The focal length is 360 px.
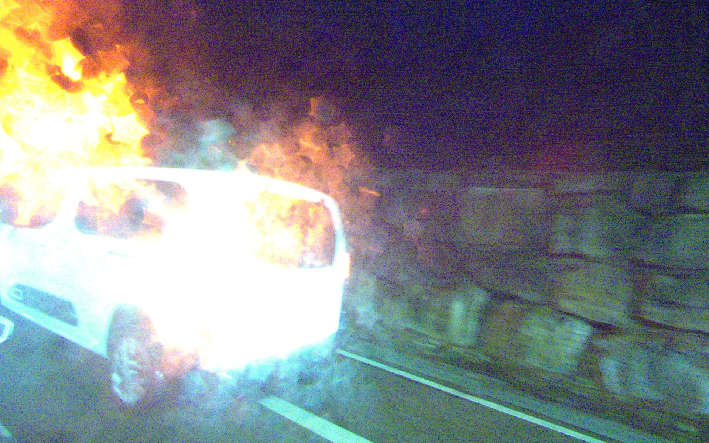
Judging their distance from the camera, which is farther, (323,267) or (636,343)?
(636,343)

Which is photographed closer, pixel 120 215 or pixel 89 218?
pixel 120 215

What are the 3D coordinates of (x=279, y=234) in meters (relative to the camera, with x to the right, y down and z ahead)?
(-0.56, 0.03, 2.67)

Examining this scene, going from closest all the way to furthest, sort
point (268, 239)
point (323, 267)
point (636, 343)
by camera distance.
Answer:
point (268, 239) < point (323, 267) < point (636, 343)

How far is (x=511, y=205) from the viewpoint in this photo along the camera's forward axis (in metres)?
5.09

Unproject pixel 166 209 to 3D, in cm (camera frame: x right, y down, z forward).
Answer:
(-142, -16, 273)

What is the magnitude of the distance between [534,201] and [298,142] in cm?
904

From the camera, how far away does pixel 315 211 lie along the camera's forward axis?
3196 millimetres

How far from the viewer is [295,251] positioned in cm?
283

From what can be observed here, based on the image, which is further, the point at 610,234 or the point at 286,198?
the point at 610,234

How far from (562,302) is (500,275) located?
79cm

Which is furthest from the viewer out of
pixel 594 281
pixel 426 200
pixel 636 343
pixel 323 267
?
pixel 426 200

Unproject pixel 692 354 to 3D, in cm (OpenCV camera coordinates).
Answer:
(358, 126, 388)

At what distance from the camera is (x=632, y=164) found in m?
7.32

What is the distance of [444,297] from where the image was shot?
5.26m

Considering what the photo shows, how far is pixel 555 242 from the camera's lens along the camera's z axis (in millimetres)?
4735

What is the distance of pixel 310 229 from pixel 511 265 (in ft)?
10.0

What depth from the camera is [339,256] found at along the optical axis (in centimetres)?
348

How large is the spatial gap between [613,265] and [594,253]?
0.24m

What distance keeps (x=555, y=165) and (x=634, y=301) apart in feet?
14.6

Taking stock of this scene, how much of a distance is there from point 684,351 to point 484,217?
2.57 metres

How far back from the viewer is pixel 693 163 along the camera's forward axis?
6.87 m

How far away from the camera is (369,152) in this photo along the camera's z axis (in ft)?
34.5
